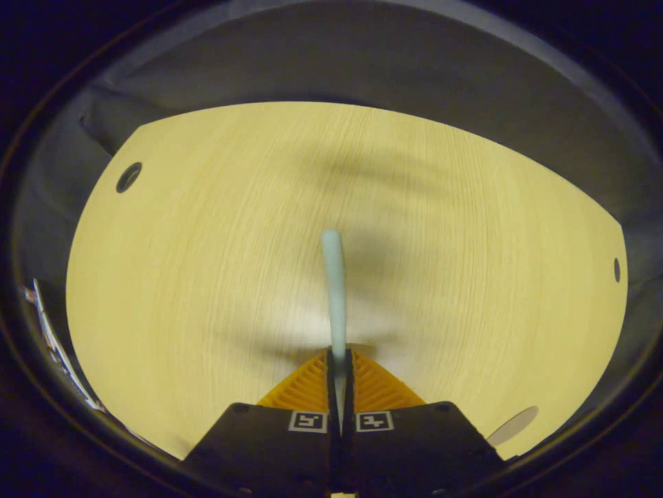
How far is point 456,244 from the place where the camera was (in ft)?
0.554

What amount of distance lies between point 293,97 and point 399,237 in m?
0.237

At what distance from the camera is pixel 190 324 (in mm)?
150

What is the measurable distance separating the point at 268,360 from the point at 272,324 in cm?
3.4

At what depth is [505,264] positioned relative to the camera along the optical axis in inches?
6.23

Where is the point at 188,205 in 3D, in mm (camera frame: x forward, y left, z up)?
(181, 141, 50)

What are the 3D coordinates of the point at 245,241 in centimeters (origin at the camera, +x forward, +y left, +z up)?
(17.0, 7.0, 0.8)

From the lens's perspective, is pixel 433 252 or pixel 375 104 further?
pixel 375 104

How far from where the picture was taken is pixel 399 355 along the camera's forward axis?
148 millimetres

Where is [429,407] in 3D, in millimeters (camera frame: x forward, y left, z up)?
(62, -40, -74)

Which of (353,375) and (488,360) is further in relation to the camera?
(488,360)

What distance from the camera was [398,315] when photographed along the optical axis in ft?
0.517

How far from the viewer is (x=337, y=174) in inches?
7.28

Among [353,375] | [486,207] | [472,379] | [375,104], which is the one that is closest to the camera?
[353,375]

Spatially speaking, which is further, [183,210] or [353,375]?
[183,210]

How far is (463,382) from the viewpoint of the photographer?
13.3 cm

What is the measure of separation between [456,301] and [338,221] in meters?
0.121

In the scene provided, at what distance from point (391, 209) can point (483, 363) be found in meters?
0.177

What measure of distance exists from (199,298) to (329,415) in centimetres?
14.5

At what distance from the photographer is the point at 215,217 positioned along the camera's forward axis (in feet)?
0.578

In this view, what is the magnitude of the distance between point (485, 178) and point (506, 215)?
50mm

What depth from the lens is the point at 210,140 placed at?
0.674 ft

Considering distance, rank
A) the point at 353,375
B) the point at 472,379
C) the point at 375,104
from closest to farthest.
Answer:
the point at 353,375 → the point at 472,379 → the point at 375,104
